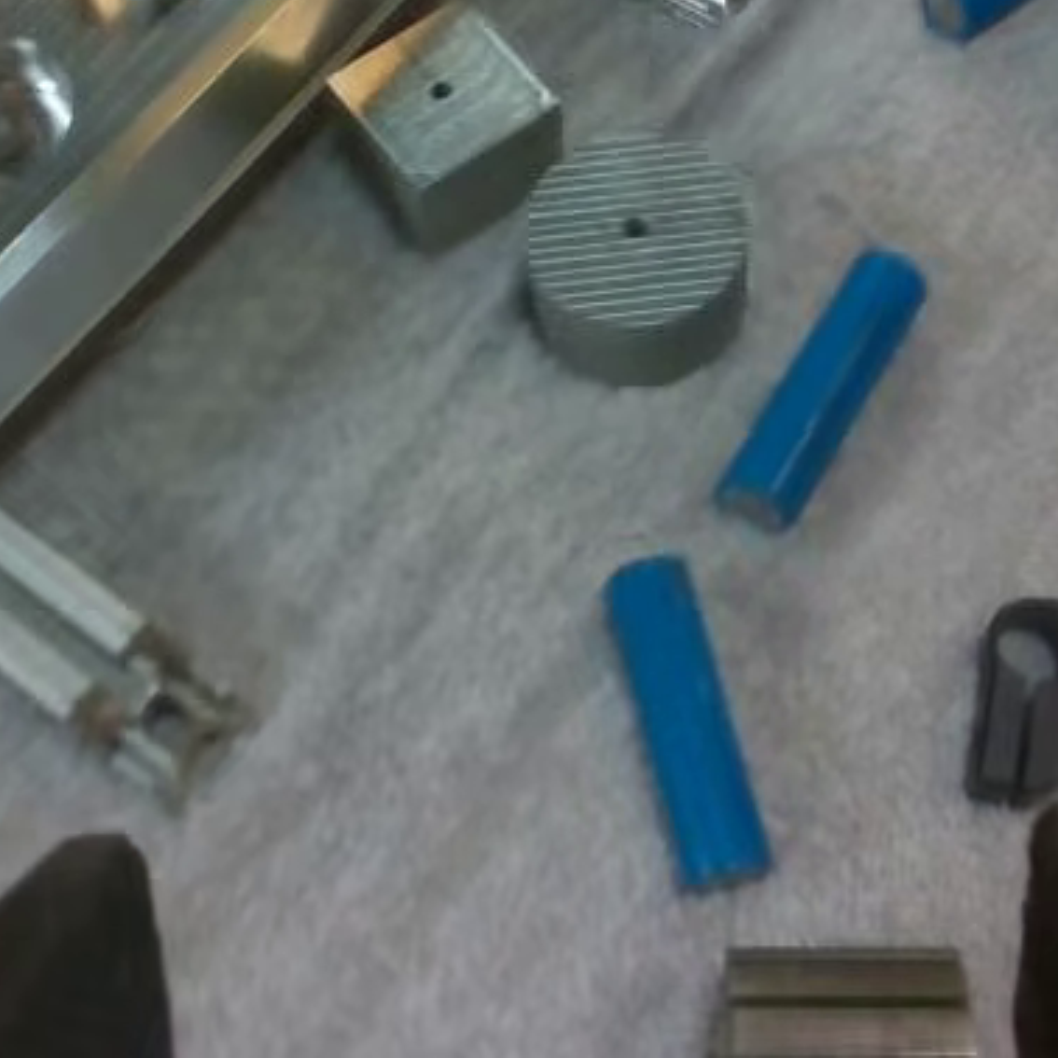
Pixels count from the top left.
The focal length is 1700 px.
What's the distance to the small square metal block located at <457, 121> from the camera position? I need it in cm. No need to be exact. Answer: 39 cm
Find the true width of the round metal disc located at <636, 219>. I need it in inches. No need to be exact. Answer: 2 in
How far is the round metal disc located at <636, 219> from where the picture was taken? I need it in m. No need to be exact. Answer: 0.37 m
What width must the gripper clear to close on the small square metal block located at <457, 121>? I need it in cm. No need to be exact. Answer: 4 cm
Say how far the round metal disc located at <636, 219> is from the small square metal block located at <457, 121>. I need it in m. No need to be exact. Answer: 0.05 m
